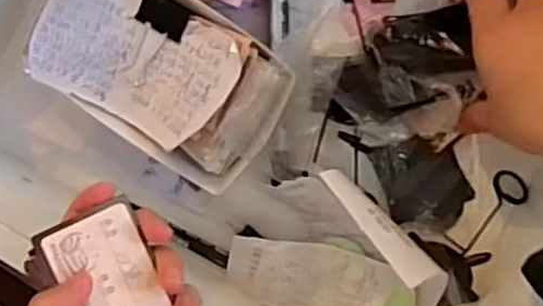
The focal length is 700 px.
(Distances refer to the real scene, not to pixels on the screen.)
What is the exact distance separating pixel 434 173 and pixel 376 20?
0.344 ft

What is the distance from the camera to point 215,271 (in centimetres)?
46.1

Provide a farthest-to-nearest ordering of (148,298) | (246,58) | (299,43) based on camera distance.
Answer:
(299,43)
(246,58)
(148,298)

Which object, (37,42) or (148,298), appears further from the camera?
(37,42)

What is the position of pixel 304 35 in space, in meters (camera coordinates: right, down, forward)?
(0.020, -0.075, 0.455)

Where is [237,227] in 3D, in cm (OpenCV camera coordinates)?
(-2.3, 4.9, 46.2)

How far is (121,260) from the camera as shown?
0.353 m

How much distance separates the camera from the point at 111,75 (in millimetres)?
429

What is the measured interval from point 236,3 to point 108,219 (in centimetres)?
15.6

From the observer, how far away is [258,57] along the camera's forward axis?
0.398 meters

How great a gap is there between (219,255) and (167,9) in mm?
163

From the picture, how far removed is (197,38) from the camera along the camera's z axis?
1.374 feet

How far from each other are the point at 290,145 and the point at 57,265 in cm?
17.8

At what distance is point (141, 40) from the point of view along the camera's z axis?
0.426 meters

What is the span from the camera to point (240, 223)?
0.462m

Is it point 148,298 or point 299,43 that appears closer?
point 148,298

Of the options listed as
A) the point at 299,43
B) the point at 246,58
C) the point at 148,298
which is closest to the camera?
the point at 148,298

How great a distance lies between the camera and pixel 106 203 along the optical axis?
35.6 centimetres

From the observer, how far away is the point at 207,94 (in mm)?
405

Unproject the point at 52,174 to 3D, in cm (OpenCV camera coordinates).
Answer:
(-14.9, 1.5, 46.2)

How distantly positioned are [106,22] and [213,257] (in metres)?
0.167

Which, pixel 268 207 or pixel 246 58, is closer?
pixel 246 58

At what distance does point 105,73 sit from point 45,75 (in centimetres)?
3.7
